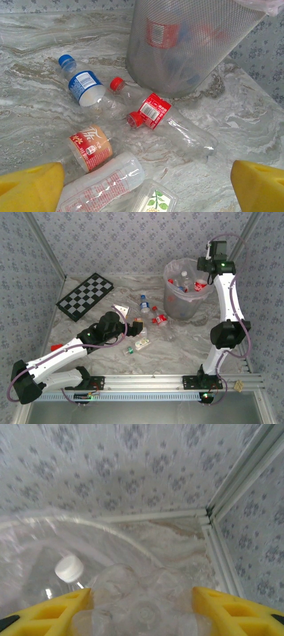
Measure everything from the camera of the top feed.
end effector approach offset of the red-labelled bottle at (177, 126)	209mm
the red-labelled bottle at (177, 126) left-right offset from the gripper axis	right 59mm
